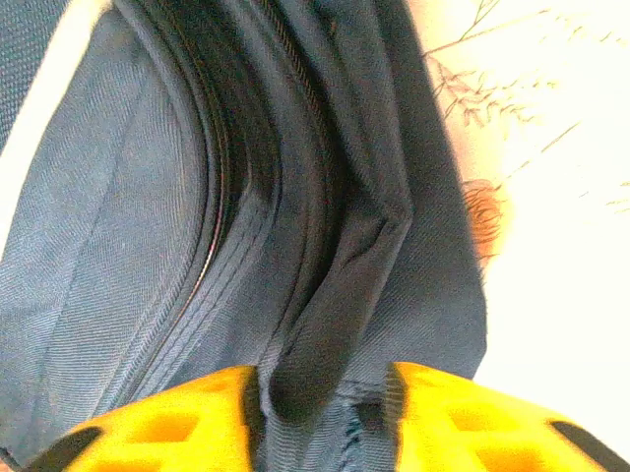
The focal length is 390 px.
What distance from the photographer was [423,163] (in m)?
0.134

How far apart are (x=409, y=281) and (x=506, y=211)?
46 millimetres

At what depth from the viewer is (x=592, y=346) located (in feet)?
0.435

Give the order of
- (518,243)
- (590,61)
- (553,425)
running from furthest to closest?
(518,243), (590,61), (553,425)

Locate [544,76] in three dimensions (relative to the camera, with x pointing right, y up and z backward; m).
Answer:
(0.075, 0.052, -0.125)

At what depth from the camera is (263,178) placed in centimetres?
13.3

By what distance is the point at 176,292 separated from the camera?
0.131m

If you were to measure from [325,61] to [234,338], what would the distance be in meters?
0.100

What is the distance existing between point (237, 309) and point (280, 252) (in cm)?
2.5

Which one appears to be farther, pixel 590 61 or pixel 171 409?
pixel 590 61

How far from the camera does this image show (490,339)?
0.495ft

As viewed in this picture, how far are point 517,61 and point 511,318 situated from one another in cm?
9.2

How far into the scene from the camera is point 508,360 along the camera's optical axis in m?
0.149

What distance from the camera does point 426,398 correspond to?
0.234ft

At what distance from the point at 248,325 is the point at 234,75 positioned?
0.086 meters

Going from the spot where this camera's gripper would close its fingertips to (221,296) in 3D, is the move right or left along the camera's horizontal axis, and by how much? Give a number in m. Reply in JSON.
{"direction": "left", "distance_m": 0.034}

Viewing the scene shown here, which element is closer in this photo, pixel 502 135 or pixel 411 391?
pixel 411 391

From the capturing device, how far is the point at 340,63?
0.129m

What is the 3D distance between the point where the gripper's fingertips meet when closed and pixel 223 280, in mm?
55

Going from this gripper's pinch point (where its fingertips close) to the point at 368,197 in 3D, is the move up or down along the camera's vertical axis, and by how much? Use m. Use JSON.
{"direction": "up", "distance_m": 0.049}

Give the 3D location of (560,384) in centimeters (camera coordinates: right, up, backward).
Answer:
(9.0, -5.5, -14.1)

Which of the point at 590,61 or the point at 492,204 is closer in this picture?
the point at 590,61

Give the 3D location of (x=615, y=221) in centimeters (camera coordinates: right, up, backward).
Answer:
(9.6, 0.4, -12.2)

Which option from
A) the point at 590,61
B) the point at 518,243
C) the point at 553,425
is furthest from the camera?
the point at 518,243

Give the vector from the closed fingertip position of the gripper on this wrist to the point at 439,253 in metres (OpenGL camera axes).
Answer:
(0.041, 0.029, -0.041)

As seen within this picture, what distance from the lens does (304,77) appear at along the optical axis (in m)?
0.129

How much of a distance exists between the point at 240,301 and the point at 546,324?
11.1 centimetres
